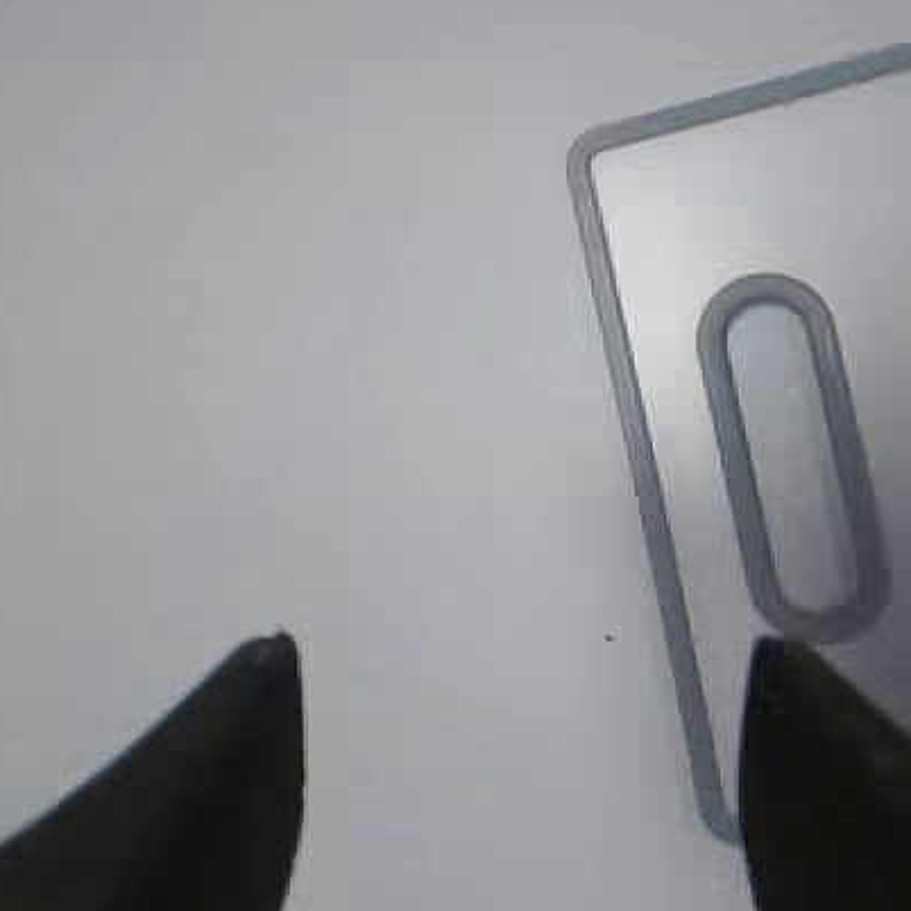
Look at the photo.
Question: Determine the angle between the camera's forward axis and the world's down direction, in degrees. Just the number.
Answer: 19

